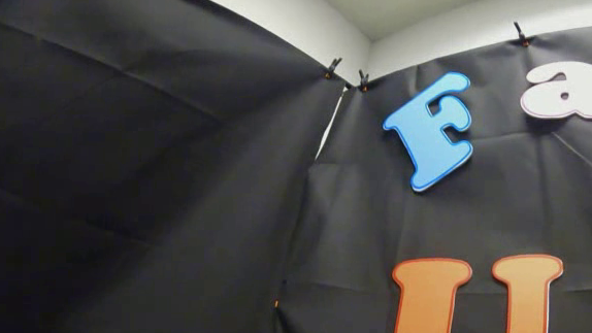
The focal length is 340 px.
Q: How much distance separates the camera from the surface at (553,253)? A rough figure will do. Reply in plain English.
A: Estimated at 373 mm.
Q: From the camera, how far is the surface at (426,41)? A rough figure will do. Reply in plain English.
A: About 1169 mm.
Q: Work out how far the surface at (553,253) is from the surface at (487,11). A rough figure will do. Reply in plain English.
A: About 1113 mm, straight-line.
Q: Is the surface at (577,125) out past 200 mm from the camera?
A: Yes
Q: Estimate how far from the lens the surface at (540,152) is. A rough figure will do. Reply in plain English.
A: Looks like 488 mm.
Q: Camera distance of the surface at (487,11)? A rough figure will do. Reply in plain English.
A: Close to 1000 mm.
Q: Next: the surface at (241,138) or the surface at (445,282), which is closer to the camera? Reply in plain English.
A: The surface at (445,282) is in front.
